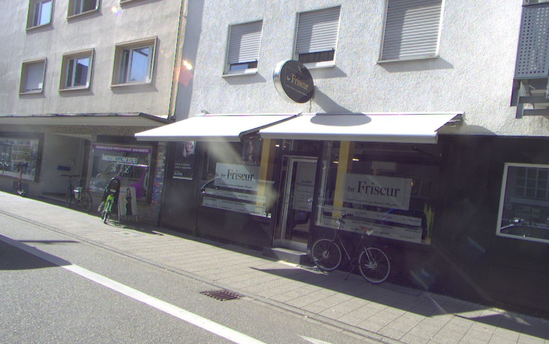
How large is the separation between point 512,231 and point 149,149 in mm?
10016

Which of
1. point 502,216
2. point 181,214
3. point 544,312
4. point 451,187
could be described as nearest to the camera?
point 544,312

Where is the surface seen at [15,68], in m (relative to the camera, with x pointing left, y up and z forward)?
(11.71, 4.44, 19.32)

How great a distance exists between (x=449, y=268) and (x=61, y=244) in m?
7.62

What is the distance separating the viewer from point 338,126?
23.8 feet

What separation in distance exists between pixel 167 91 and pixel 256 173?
4.36 metres

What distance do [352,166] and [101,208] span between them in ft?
26.7

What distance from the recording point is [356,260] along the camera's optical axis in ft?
23.6

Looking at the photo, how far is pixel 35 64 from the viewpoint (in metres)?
18.5

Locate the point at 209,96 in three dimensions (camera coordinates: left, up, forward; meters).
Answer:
(1.76, 1.97, 11.08)

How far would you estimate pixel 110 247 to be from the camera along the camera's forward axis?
8.45 m

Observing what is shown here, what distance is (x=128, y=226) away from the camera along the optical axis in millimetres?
11488

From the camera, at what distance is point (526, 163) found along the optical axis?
6.06 metres

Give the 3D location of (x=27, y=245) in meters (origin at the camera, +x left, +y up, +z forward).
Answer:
(4.65, -1.34, 7.77)

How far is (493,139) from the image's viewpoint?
21.1 feet

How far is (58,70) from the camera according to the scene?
54.8ft

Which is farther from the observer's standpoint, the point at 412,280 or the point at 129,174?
the point at 129,174

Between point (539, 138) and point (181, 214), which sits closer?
point (539, 138)

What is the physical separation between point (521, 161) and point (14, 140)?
19686mm

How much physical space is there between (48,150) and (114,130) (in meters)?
4.80

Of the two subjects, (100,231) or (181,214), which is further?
(181,214)

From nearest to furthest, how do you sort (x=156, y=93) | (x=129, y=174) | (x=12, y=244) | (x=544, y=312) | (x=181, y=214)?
(x=544, y=312), (x=12, y=244), (x=181, y=214), (x=156, y=93), (x=129, y=174)

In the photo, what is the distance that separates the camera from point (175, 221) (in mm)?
11267
